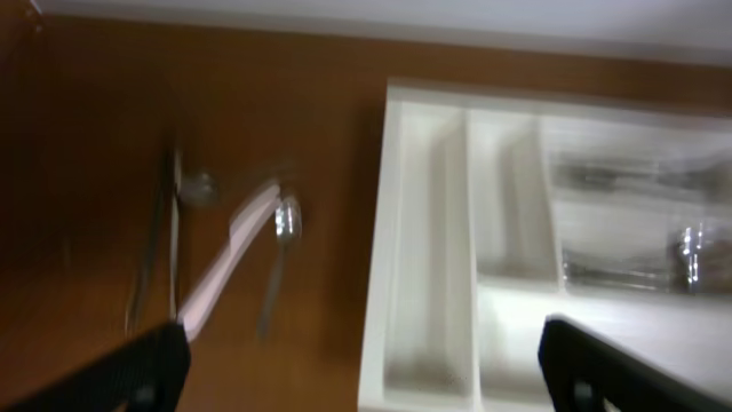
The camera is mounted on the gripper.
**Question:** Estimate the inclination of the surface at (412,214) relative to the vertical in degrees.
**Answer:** 89°

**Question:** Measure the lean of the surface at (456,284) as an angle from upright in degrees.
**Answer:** 16°

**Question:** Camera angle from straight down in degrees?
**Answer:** 29°

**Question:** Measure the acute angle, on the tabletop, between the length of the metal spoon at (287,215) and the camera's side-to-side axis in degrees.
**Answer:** 87°

